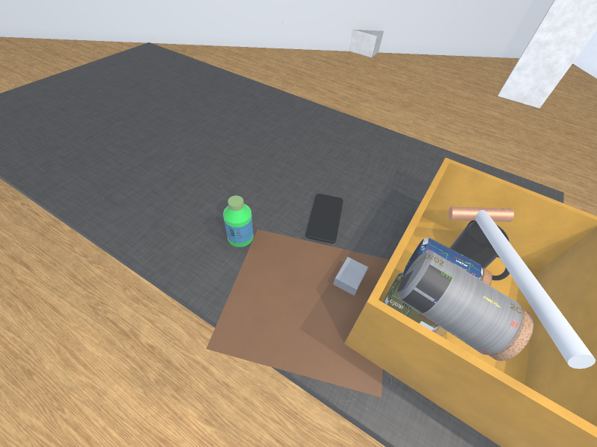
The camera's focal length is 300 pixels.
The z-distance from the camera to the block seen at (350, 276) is 59.0 centimetres.
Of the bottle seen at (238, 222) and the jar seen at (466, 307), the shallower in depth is the jar.
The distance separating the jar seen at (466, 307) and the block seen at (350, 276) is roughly 23.7 centimetres.
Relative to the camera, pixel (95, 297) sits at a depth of 127.2 centimetres.
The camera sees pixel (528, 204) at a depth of 58.3 centimetres.
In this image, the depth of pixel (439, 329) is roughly 50.8 centimetres.
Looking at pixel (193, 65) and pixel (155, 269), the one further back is pixel (193, 65).
